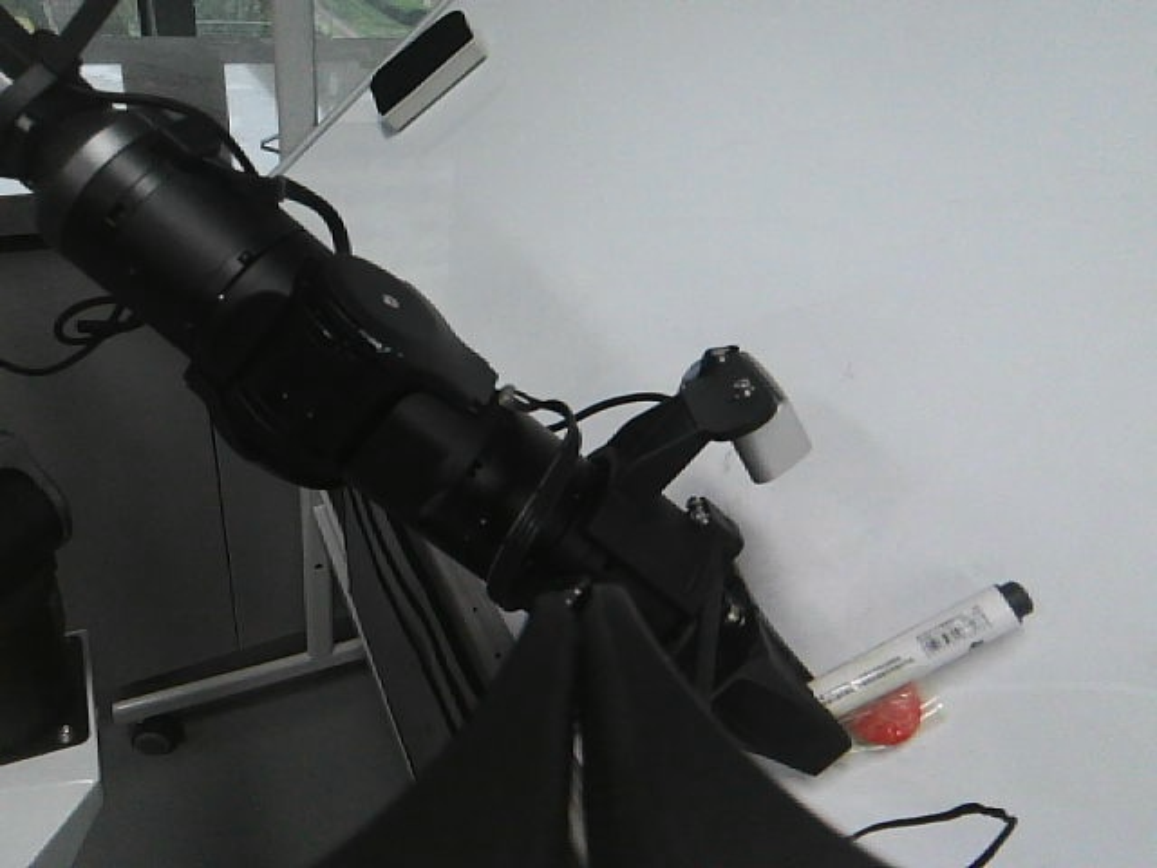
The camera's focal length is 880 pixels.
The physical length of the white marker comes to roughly 8.6 cm.
